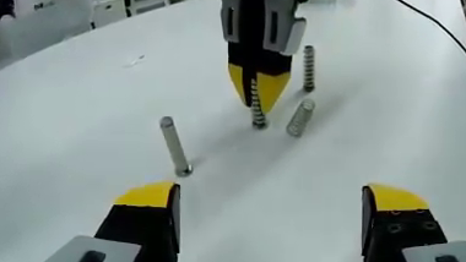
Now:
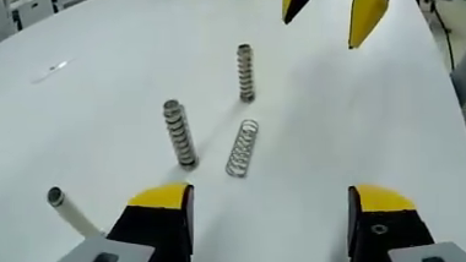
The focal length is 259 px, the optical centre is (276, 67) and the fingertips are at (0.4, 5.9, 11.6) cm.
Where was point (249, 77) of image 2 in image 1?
[311, 71]
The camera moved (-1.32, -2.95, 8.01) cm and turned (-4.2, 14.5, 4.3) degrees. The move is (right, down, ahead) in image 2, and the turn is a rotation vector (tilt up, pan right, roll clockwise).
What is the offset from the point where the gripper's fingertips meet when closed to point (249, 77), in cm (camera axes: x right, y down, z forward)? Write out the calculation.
Match in image 1: (311, 71)
Lens distortion: small
Without the rotation = (311, 71) rotated by (4.2, -14.5, -4.3) degrees = (245, 52)
Shift in y = 52 - 77 = -25 px
Pixels from centre = 52 - 67 = -15 px
Depth = (focal length * move down - pixels from centre * move ahead) / shift = (259 * (-2.95) - (-15) * 8.01) / (-25) = (-764.05 - (-120.15)) / (-25) = -643.9 / (-25) = 25.8 cm
Right of the camera = (x - centre x) * depth / focal length = (249 - 276) * 25.8 / 259 = -2.7 cm
Down from the camera = (y - centre y) * depth / focal length = (77 - 67) * 25.8 / 259 = 1.0 cm
From the fingertips = (right, down, depth) - fingertips = (-2.7, 1.0, 25.8) - (0.4, 5.9, 11.6) = (-3.1, -4.9, 14.2) cm
Would the fingertips close on that exact spot? no
